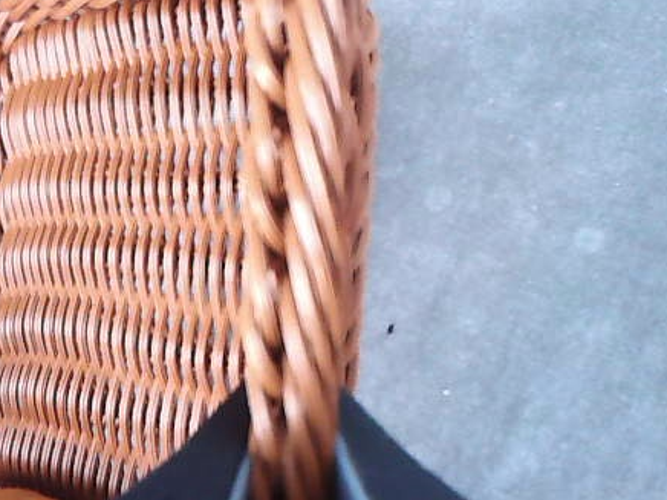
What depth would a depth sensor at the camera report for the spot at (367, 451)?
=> approximately 9.7 centimetres
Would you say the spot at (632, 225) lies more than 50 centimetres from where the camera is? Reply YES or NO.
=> NO
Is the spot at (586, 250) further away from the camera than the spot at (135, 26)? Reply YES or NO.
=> YES
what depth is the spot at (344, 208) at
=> approximately 10.4 centimetres
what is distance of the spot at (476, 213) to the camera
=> approximately 29.3 centimetres
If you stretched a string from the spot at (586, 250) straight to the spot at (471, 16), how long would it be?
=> approximately 12.0 centimetres
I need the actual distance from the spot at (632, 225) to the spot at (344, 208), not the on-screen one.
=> approximately 20.2 centimetres
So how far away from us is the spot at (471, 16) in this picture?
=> approximately 31.8 centimetres
